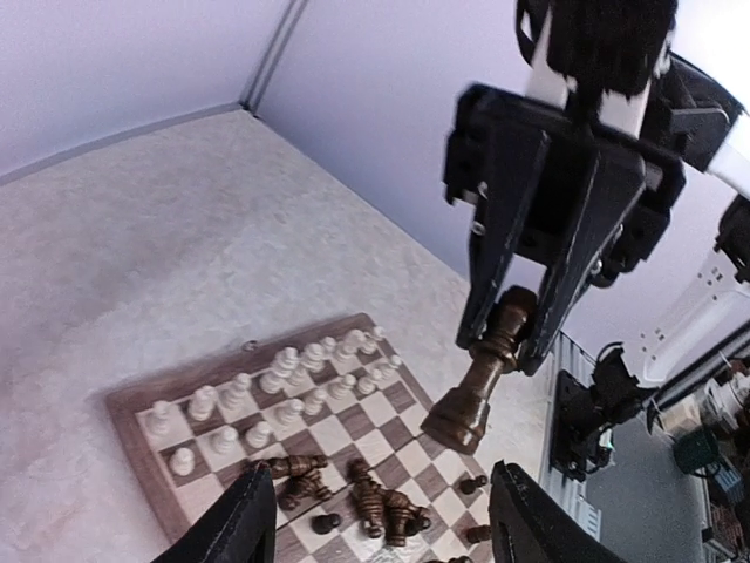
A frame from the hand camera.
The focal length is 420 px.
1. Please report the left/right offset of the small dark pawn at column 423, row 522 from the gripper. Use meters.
I'd say 0.037 meters to the right.
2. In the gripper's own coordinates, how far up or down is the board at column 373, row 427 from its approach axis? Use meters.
Move 0.191 meters down.
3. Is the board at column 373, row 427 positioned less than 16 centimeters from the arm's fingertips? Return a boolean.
false
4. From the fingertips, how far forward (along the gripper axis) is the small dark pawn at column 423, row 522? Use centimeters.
Still 11.8 centimeters.
